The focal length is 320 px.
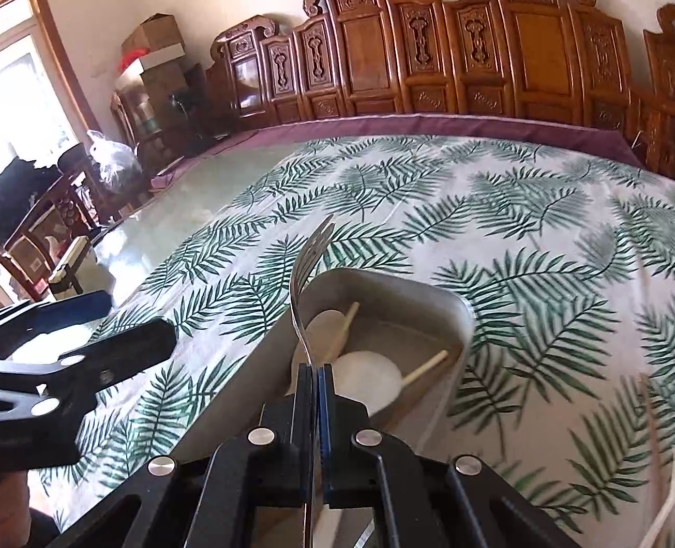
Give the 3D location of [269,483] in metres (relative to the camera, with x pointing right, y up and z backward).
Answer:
(-0.016, -0.050, -0.063)

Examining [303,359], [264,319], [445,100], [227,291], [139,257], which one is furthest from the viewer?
[445,100]

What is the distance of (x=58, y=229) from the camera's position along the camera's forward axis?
1048mm

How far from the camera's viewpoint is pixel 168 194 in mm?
726

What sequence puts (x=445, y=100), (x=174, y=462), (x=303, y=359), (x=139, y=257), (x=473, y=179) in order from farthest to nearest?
(x=445, y=100) > (x=139, y=257) > (x=473, y=179) > (x=303, y=359) > (x=174, y=462)

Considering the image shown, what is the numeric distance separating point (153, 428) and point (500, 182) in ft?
1.617

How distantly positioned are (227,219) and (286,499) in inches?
18.87

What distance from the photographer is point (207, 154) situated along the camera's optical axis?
1389 mm

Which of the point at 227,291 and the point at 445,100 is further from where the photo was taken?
the point at 445,100

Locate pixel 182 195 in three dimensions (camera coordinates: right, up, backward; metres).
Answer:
(-0.363, 0.193, -0.677)

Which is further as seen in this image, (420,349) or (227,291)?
(227,291)

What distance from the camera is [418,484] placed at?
5.9cm

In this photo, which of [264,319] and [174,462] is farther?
[264,319]

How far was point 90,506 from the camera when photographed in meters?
0.159

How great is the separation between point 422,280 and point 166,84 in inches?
76.65

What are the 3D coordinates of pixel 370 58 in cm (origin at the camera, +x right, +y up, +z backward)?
(15.0, 88.9, -108.9)

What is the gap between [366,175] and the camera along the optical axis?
482 mm

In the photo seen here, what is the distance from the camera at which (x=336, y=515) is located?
0.485 feet

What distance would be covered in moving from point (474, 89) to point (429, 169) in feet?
2.637

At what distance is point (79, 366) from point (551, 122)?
1.242 metres

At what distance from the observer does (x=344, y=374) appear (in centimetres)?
20.6

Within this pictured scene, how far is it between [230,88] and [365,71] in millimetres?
853

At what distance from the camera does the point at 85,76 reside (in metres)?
1.278
